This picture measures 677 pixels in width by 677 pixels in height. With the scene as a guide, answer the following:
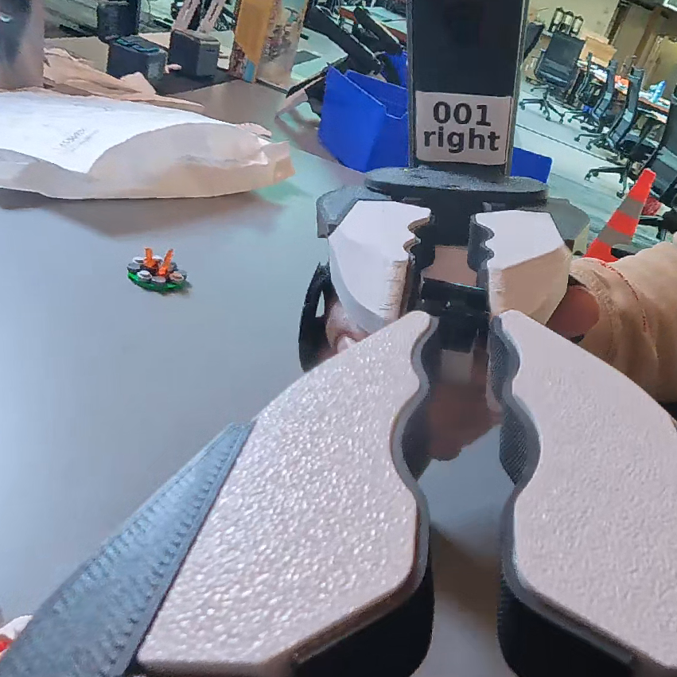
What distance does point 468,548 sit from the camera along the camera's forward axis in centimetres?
28.4

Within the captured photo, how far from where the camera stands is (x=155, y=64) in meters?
0.914

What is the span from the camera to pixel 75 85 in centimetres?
71.3

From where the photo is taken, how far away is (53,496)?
0.265 meters

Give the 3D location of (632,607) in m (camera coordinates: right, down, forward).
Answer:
(0.032, 0.029, 0.063)

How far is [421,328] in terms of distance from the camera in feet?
0.384

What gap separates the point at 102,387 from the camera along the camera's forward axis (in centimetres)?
32.6

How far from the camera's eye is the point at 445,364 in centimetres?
21.9

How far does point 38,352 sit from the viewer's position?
1.104 feet

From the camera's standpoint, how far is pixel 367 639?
6.8 cm
